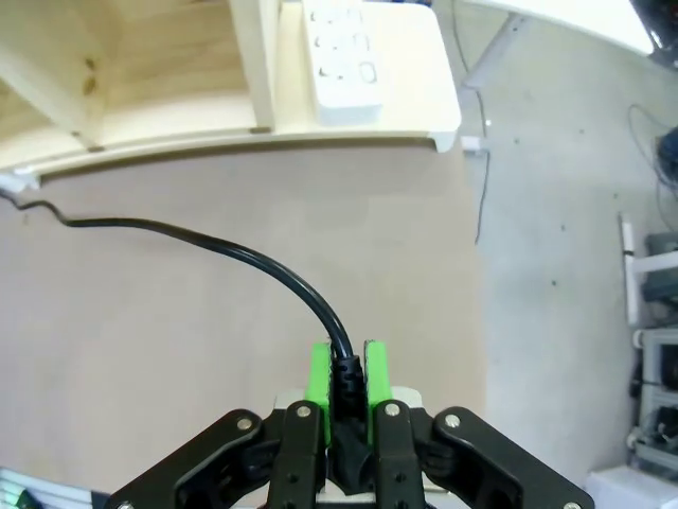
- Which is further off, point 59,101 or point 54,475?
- Point 54,475
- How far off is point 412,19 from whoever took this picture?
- About 0.420 meters
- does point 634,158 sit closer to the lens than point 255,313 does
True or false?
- False
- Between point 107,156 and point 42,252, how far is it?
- About 0.163 meters
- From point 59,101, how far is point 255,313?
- About 0.299 meters
